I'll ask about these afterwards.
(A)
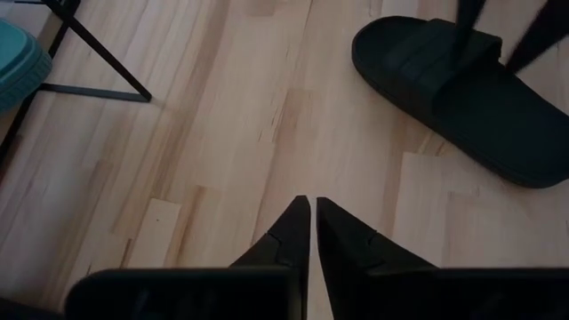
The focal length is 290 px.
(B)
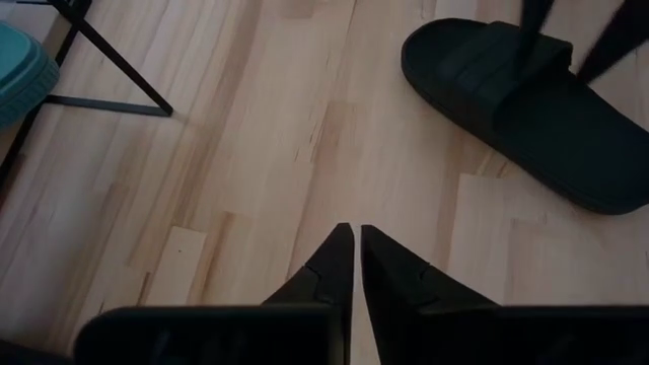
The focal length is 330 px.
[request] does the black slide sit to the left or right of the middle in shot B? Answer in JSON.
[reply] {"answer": "right"}
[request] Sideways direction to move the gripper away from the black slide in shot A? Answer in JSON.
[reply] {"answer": "left"}
